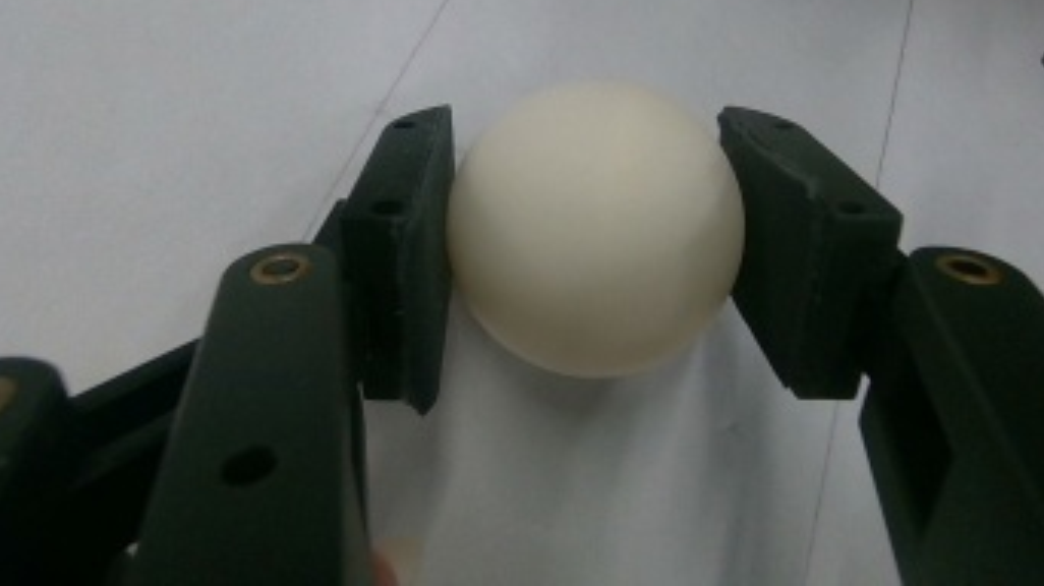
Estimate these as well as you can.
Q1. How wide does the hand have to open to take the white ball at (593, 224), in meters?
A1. 0.034

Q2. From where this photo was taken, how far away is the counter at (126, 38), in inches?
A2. 4.3

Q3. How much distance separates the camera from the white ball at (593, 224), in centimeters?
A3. 6.7

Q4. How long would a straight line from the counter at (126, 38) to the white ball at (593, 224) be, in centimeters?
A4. 9.0

